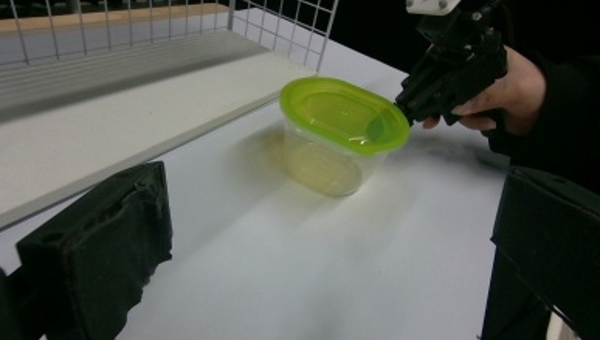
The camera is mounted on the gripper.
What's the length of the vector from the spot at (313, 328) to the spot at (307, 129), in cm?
approx. 12.8 cm
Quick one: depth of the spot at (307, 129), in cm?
approx. 24.0 cm
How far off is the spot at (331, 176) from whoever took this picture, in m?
approx. 0.261 m
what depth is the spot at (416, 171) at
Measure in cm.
approx. 33.3 cm
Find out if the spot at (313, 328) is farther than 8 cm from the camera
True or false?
true
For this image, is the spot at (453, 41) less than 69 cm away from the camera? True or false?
true
